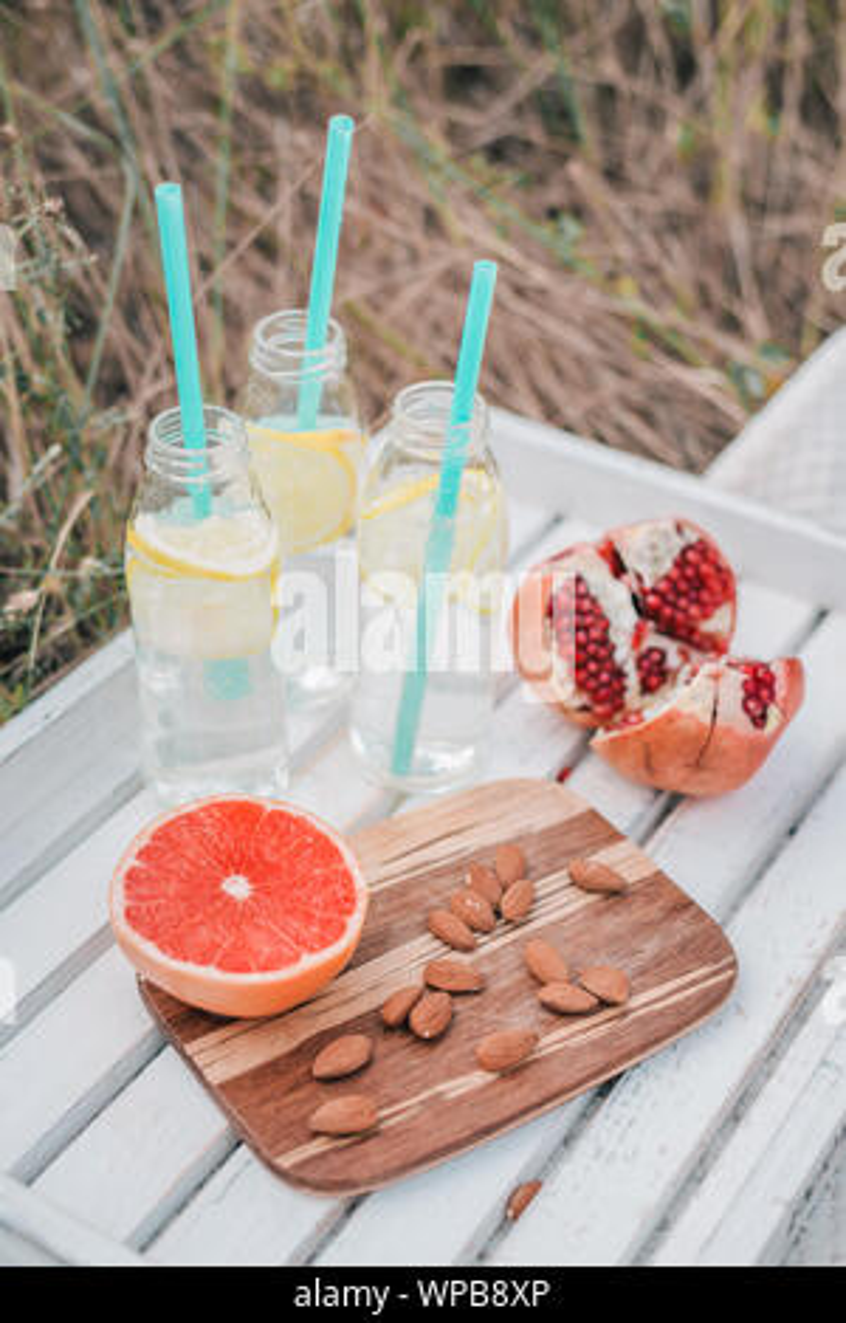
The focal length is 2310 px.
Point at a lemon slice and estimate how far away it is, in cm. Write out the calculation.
Pixel: (204, 585)
Edges: (128, 568), (272, 599)
Apparent size = √((272 − 128)² + (599 − 568)²) = 147 px
Physical size ≈ 5.4 cm
Distance = focal length × physical size / apparent size = 2310 × 5.4 / 147 = 84.9 cm
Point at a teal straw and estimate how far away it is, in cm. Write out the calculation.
Pixel: (444, 511)
Edges: (399, 771), (489, 263)
Apparent size = √((489 − 399)² + (771 − 263)²) = 516 px
Physical size ≈ 18.7 cm
Distance = focal length × physical size / apparent size = 2310 × 18.7 / 516 = 83.7 cm
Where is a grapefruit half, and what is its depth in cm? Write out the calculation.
Pixel: (238, 904)
Edges: (111, 898), (362, 912)
Apparent size = √((362 − 111)² + (912 − 898)²) = 251 px
Physical size ≈ 8.8 cm
Distance = focal length × physical size / apparent size = 2310 × 8.8 / 251 = 81.0 cm
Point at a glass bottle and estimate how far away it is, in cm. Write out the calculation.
Pixel: (401, 590)
Edges: (424, 788), (432, 382)
Apparent size = √((432 − 424)² + (788 − 382)²) = 406 px
Physical size ≈ 15.9 cm
Distance = focal length × physical size / apparent size = 2310 × 15.9 / 406 = 90.5 cm
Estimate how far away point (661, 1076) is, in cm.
81.0
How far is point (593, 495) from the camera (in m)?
1.056
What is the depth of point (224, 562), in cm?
83.4
